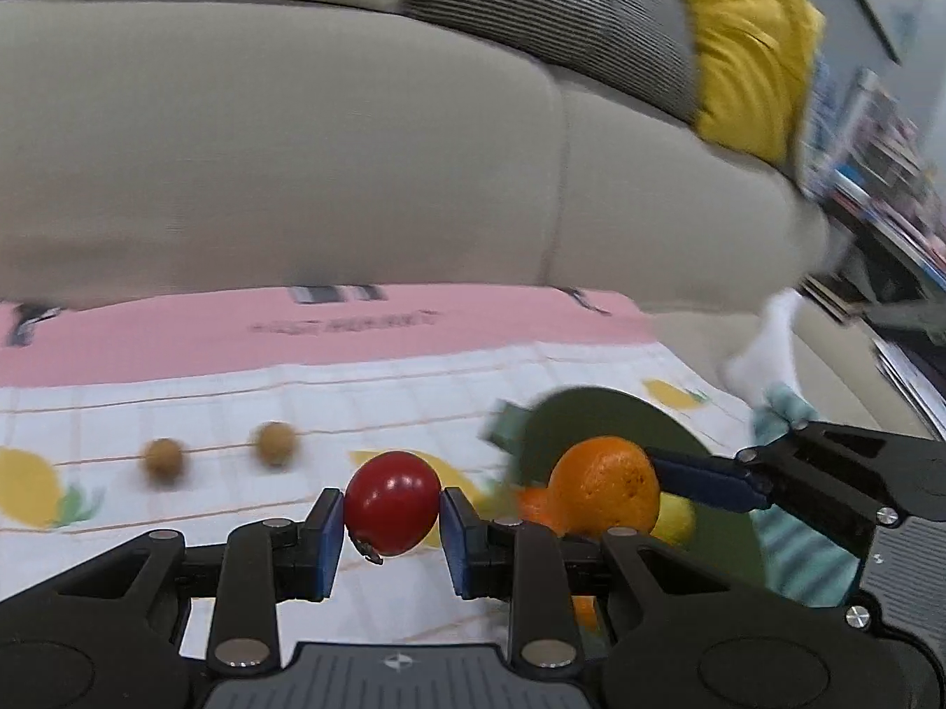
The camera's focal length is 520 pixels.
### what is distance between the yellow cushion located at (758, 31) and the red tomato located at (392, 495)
The vector from the yellow cushion located at (758, 31) to the red tomato located at (392, 495) has a length of 95.5 centimetres.

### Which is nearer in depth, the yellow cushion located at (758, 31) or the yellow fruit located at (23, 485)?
When the yellow cushion located at (758, 31) and the yellow fruit located at (23, 485) are compared by distance to the camera, the closer is the yellow fruit.

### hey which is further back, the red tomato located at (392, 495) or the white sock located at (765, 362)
For the red tomato located at (392, 495) versus the white sock located at (765, 362), the deeper object is the white sock.

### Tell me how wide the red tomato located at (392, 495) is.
The span of the red tomato located at (392, 495) from edge to edge is 2.7 centimetres.

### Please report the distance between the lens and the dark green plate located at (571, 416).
In camera coordinates, the dark green plate located at (571, 416) has a depth of 32.8 centimetres.

